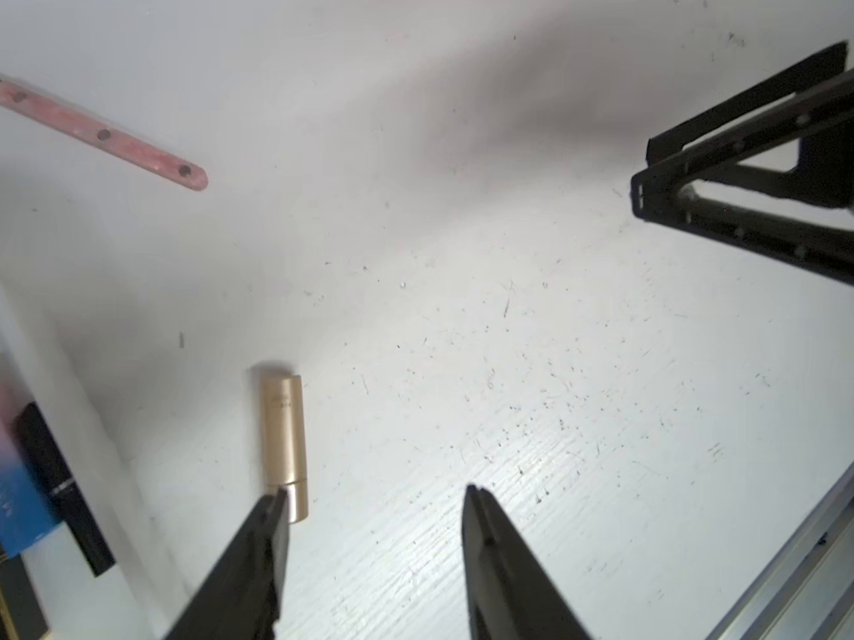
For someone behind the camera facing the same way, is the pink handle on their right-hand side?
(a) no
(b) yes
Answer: (a)
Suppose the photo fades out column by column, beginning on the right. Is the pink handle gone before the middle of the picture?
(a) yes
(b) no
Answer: (b)
